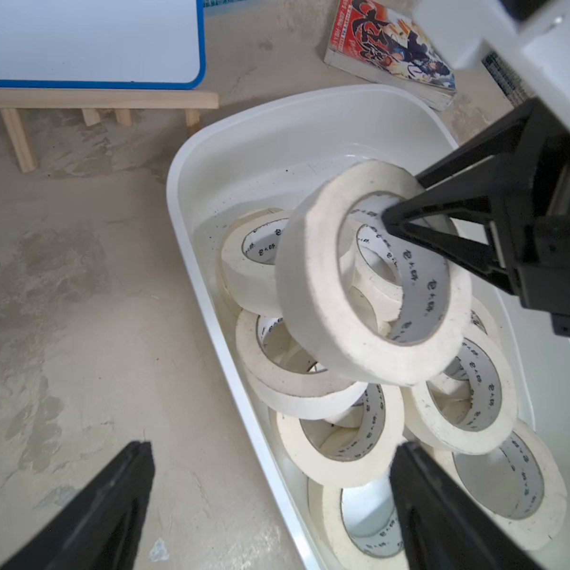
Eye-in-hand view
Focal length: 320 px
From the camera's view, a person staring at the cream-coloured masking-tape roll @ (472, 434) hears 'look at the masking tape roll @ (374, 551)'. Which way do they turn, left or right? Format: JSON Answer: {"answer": "left"}
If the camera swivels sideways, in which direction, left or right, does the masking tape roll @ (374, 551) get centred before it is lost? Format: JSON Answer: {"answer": "right"}
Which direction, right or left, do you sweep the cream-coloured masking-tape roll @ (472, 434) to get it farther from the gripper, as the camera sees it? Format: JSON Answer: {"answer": "right"}
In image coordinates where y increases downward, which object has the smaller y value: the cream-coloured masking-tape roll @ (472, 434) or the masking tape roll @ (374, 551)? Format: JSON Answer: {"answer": "the cream-coloured masking-tape roll"}
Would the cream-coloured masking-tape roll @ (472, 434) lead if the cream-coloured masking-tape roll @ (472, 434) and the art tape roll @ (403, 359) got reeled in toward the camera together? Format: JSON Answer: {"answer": "no"}
